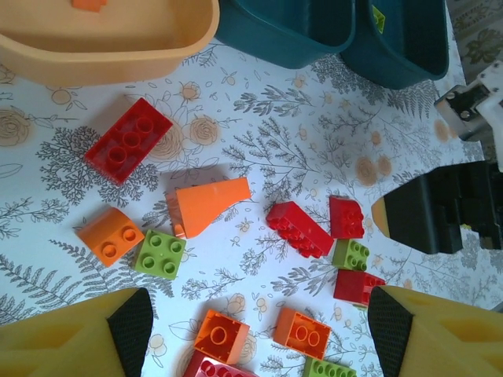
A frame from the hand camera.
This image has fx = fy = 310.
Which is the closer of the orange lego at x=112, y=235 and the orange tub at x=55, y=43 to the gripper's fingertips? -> orange lego
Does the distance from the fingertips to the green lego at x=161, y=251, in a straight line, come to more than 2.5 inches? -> Yes
